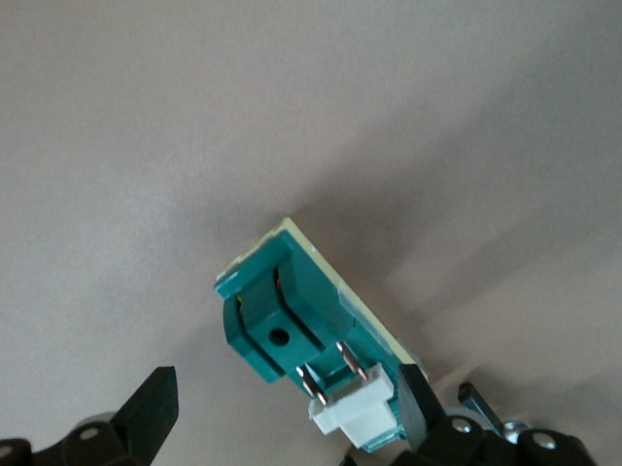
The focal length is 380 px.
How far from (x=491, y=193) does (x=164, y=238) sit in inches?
6.30

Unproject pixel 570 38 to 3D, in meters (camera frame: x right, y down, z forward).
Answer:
(0.102, -0.078, 0.148)

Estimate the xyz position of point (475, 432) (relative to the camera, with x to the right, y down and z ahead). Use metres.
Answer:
(0.044, 0.053, 0.100)

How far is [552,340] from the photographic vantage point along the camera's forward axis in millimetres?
194

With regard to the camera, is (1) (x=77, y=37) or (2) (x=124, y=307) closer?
(1) (x=77, y=37)

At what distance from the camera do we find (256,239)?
0.618 feet

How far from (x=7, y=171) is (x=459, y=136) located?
21.9cm

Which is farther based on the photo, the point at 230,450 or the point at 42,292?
the point at 230,450

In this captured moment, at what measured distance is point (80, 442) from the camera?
99 mm

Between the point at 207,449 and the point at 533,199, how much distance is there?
0.787 feet

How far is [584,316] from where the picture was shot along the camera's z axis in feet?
0.616

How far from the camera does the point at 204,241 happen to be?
191 millimetres

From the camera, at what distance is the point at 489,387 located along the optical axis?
207 millimetres

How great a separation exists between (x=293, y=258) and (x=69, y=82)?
13.1 cm

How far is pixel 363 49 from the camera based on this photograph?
155mm

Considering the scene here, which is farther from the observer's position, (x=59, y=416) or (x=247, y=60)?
(x=59, y=416)

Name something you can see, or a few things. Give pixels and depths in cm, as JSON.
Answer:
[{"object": "switch", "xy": [296, 320], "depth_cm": 15.2}]

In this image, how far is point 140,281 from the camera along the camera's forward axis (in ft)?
0.662
